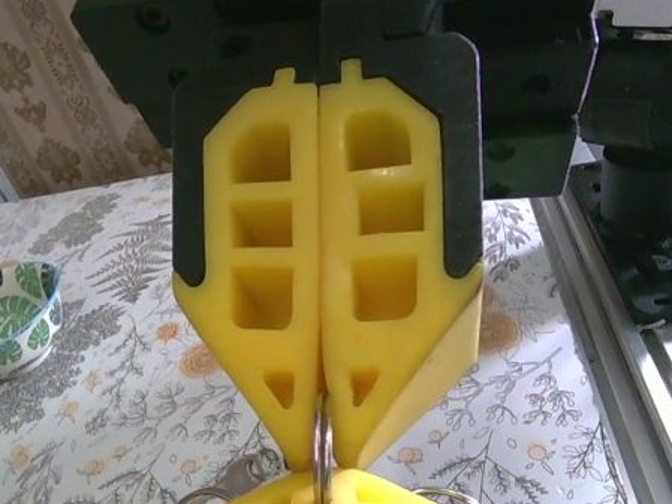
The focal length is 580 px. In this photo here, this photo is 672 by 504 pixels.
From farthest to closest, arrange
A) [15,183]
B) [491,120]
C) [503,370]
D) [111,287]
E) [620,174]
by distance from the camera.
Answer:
[15,183]
[111,287]
[620,174]
[503,370]
[491,120]

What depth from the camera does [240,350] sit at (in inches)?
3.63

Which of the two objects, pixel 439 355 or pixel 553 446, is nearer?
pixel 439 355

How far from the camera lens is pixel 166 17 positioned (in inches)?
4.52

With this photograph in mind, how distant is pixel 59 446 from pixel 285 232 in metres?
0.359

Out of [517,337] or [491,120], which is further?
[517,337]

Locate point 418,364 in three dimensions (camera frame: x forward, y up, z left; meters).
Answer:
(0.088, -0.017, -0.012)

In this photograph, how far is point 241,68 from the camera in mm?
106

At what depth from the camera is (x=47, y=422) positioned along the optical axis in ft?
1.326

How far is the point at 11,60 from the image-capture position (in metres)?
0.730

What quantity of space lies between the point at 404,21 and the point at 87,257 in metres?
0.568

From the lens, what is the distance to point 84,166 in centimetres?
81.1

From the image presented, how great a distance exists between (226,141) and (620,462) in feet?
0.916

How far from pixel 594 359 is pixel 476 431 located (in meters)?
0.089

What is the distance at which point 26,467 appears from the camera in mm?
372

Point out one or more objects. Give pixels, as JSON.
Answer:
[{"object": "thin silvery wire keyring", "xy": [324, 455]}]

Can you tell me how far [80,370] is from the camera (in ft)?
1.460

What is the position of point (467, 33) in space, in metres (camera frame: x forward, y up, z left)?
(0.126, 0.046, -0.028)
